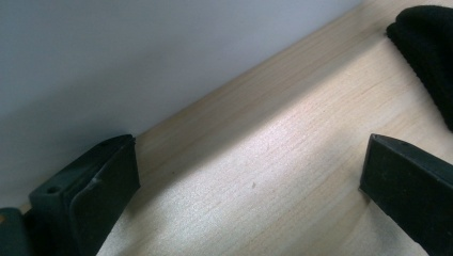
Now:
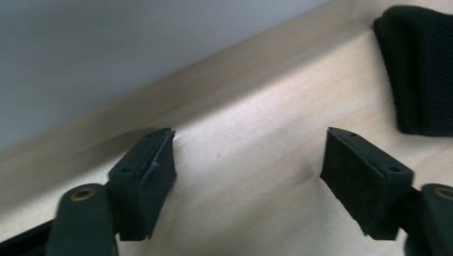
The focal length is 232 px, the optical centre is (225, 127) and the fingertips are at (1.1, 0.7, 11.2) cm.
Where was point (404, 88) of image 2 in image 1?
[445, 86]
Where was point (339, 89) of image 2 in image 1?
[369, 97]
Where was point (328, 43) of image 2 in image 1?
[345, 55]
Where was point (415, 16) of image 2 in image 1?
[434, 12]
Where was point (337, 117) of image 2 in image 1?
[376, 127]
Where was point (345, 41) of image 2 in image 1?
[363, 50]
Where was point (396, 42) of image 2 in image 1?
[420, 42]
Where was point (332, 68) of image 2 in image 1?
[357, 78]
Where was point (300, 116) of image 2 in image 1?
[336, 131]
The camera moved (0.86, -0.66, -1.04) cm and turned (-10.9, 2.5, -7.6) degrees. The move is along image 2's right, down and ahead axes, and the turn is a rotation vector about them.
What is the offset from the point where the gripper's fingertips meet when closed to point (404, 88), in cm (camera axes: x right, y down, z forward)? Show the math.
Match in image 1: (445, 86)
Lens distortion: small
Without the rotation = (445, 86) rotated by (10.9, -2.5, 7.6) degrees = (441, 71)
Parallax in x = 441 − 404 = 37 px
Pixels from centre = 441 − 225 = 216 px
Depth = (focal length × move right − pixels from centre × move ahead) / parallax = (232 × 0.86 − 216 × (-1.04)) / 37 = (199.52 − (-224.64)) / 37 = 424.16 / 37 = 11.5 cm
Right of the camera = (x − centre x) × depth / focal length = (404 − 225) × 11.5 / 232 = 8.9 cm
Down from the camera = (y − centre y) × depth / focal length = (88 − 127) × 11.5 / 232 = -1.9 cm
From the fingertips = (right, down, depth) − fingertips = (8.9, -1.9, 11.5) − (1.1, 0.7, 11.2) = (7.8, -2.6, 0.3) cm
If I closed now, would that point be between the fingertips? no
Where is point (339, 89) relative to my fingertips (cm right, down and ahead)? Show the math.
Match in image 1: (369, 97)
Lens distortion: small
Without the rotation = (369, 97) rotated by (10.9, -2.5, 7.6) degrees = (366, 71)
Parallax in x = 366 − 339 = 27 px
Pixels from centre = 366 − 225 = 141 px
Depth = (focal length × move right − pixels from centre × move ahead) / parallax = (232 × 0.86 − 141 × (-1.04)) / 27 = (199.52 − (-146.64)) / 27 = 346.16 / 27 = 12.8 cm
Right of the camera = (x − centre x) × depth / focal length = (339 − 225) × 12.8 / 232 = 6.3 cm
Down from the camera = (y − centre y) × depth / focal length = (89 − 127) × 12.8 / 232 = -2.1 cm
From the fingertips = (right, down, depth) − fingertips = (6.3, -2.1, 12.8) − (1.1, 0.7, 11.2) = (5.2, -2.8, 1.6) cm
If I closed now, would that point be between the fingertips? no
